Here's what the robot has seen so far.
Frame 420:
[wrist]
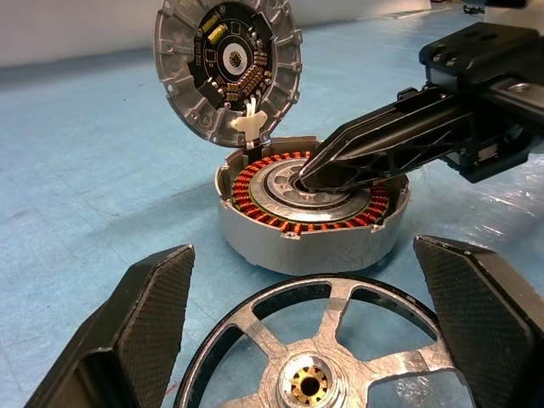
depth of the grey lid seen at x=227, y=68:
0.172 meters
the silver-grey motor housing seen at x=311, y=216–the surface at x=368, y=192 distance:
0.034 meters
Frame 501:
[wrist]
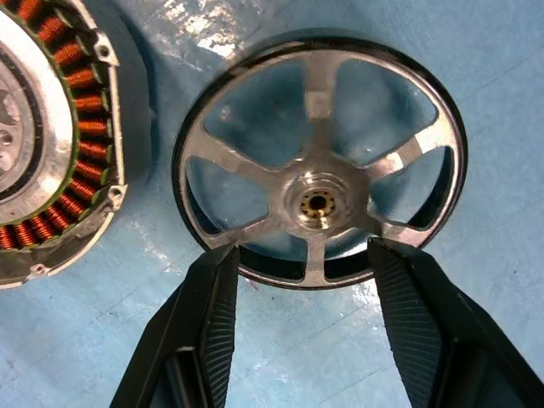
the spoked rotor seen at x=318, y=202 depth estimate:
0.099 meters
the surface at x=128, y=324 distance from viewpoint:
0.148 meters
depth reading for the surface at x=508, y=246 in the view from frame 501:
0.137 meters
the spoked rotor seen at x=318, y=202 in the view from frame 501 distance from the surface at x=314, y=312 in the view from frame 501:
0.069 meters
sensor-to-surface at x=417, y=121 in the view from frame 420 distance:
0.141 meters
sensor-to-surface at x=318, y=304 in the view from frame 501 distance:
0.146 meters
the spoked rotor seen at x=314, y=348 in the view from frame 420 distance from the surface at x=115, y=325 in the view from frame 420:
0.062 meters
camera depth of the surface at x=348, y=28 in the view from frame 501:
0.102 meters
